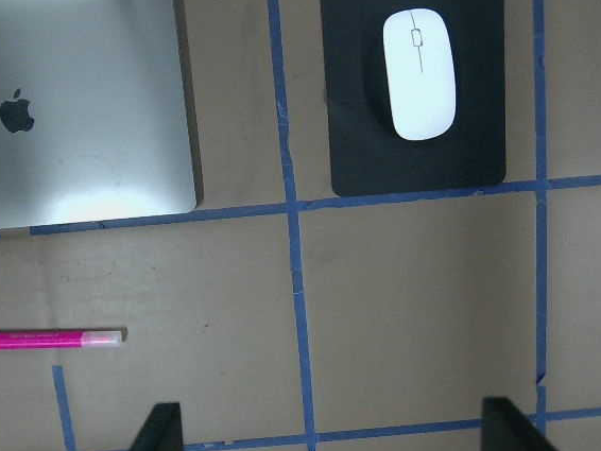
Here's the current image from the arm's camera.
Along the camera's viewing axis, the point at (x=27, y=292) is 47.7cm out.
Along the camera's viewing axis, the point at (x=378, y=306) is 48.9cm out.
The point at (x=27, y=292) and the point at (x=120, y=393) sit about 13.6cm from each other.
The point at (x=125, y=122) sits 44.8cm from the camera.
